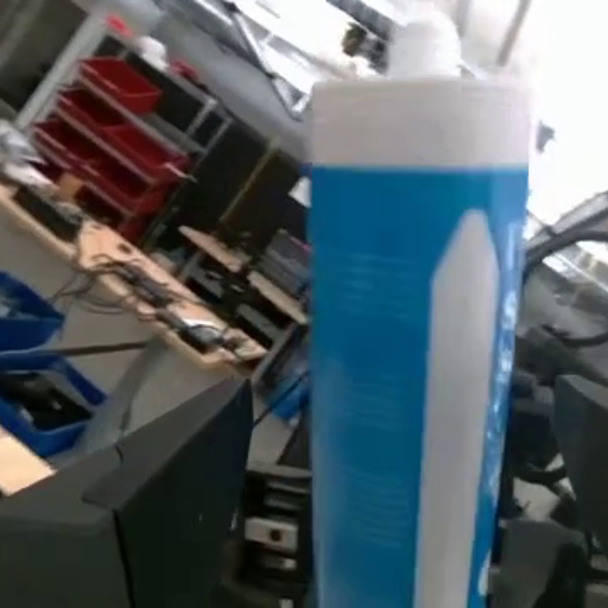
**Question:** Move the jaws to point at the blue-white tube: how far each way, in cm? Tell me briefly.
**Answer:** 0.2 centimetres right and 1.9 centimetres up in the gripper's frame.

